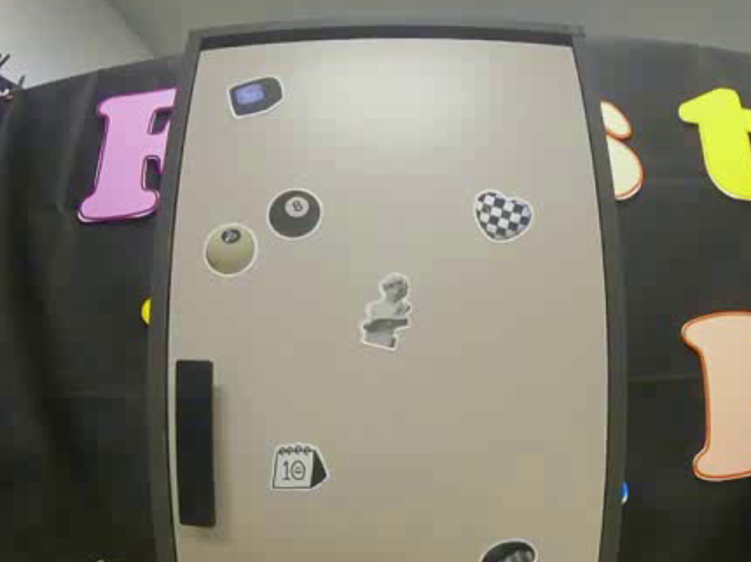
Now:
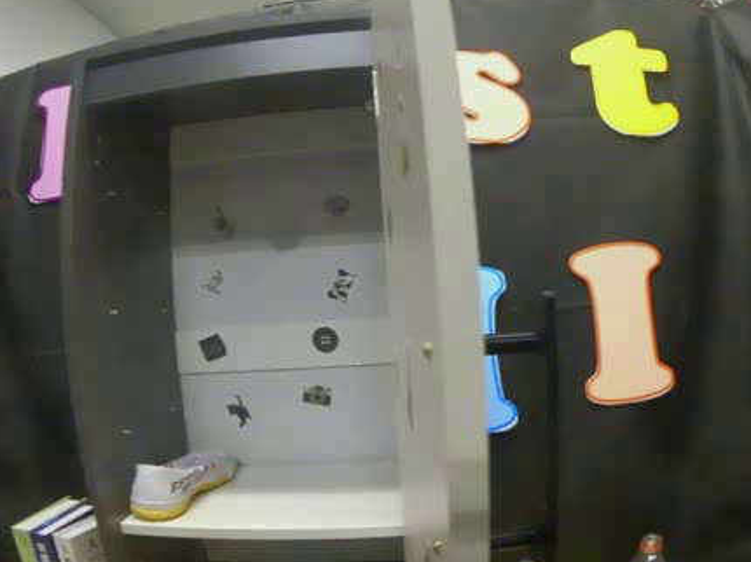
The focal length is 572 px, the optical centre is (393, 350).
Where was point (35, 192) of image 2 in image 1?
[86, 209]
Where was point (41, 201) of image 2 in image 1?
[91, 220]
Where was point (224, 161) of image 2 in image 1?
hidden
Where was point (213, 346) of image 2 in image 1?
hidden
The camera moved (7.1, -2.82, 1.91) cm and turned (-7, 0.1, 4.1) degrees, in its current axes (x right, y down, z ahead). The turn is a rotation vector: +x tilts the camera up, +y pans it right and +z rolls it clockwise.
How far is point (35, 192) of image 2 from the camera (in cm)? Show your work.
Match in image 1: (86, 209)
Lens distortion: too large to triangulate
Estimated depth ~ 90.9 cm
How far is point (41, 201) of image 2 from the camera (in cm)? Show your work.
Match in image 1: (91, 220)
Lens distortion: too large to triangulate
Estimated depth ~ 91.0 cm
